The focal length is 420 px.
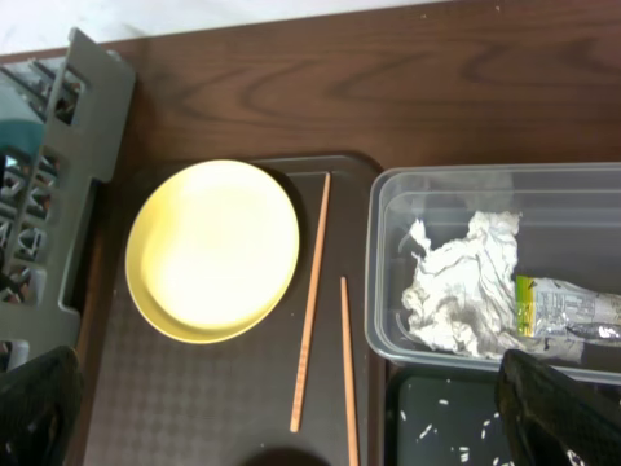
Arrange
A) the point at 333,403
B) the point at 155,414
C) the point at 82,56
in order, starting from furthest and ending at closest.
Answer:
the point at 82,56 → the point at 155,414 → the point at 333,403

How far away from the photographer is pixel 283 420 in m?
0.36

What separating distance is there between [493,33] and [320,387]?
15.20 inches

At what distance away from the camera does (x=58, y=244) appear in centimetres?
41.2

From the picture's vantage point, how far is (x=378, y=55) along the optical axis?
0.46m

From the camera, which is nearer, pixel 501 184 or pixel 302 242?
pixel 501 184

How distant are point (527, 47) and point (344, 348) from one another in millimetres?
341

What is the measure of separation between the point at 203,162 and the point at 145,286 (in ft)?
0.47

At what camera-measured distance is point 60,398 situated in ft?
0.28

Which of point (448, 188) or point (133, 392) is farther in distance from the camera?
point (133, 392)

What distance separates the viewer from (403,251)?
0.38 metres

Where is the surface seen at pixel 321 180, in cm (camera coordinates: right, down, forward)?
(1.0, -5.2, 42.3)

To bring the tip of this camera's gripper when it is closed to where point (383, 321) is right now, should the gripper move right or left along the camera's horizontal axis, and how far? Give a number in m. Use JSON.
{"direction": "right", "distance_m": 0.053}

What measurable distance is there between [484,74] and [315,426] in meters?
0.37

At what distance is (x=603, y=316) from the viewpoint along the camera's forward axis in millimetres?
314

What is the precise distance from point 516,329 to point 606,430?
29.2 centimetres

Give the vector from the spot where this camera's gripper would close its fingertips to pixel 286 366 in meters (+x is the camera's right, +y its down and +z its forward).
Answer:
(-0.016, 0.086, 0.282)

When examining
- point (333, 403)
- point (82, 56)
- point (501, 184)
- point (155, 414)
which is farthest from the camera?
point (82, 56)

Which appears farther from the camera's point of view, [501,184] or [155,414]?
[155,414]

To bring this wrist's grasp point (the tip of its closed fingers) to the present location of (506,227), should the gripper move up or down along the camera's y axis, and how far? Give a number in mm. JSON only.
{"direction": "up", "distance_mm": 39}

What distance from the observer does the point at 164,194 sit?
0.45 meters

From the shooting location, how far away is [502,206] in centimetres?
35.2

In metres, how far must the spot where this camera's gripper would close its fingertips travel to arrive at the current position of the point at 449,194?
0.27

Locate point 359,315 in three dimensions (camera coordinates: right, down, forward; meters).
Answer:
(0.042, 0.073, 0.376)

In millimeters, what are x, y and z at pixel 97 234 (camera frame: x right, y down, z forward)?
(-243, 2, 462)

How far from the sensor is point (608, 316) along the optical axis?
1.028 feet

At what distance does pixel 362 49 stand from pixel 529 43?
0.535ft
